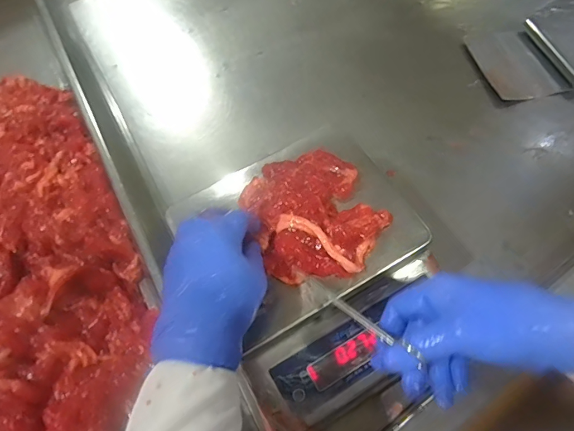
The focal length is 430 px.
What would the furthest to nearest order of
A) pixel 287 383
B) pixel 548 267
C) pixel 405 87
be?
pixel 405 87
pixel 548 267
pixel 287 383

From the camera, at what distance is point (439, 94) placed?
0.675 meters

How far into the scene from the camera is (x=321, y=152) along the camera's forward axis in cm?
45.8

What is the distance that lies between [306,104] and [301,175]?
309mm

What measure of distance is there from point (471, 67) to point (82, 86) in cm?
61.8

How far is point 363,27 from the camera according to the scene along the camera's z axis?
29.91 inches

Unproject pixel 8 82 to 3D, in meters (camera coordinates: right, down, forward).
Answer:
(-0.470, -0.226, 0.755)

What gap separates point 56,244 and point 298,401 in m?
0.357

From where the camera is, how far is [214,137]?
70.4cm

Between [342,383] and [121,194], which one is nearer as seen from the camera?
[342,383]

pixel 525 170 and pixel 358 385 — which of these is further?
pixel 525 170

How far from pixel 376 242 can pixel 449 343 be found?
0.140m

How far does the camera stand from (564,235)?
1.702 ft

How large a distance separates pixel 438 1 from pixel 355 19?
0.163m

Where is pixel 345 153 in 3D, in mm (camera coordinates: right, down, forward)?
(64, -67, 462)

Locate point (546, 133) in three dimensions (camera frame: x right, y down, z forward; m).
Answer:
(0.374, -0.118, 0.589)

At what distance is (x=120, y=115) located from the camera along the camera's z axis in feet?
2.339

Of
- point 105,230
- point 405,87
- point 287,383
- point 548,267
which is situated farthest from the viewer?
point 405,87

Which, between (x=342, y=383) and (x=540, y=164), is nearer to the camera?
(x=342, y=383)

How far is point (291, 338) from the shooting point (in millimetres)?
414

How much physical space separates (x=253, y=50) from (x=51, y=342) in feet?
1.830

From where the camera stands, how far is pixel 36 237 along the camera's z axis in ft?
1.808

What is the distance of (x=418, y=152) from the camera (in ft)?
1.983
